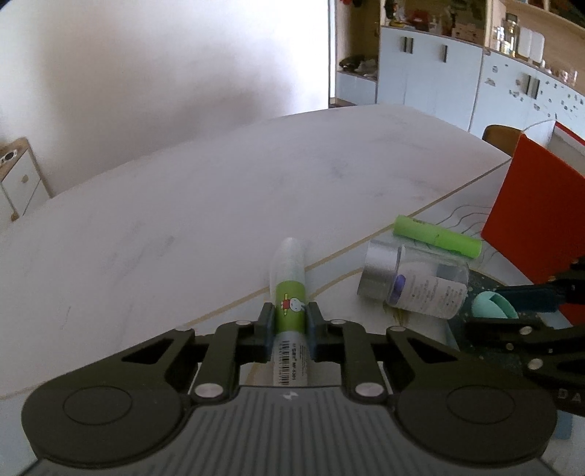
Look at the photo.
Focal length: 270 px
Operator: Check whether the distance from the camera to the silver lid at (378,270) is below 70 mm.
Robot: nope
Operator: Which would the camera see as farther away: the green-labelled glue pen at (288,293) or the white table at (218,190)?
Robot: white table
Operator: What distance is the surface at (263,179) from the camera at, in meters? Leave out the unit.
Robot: 0.278
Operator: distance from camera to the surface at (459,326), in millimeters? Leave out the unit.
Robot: 153
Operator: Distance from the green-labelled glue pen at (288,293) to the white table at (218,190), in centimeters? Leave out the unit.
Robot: 15.8
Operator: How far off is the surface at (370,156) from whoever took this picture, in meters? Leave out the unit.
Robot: 0.314
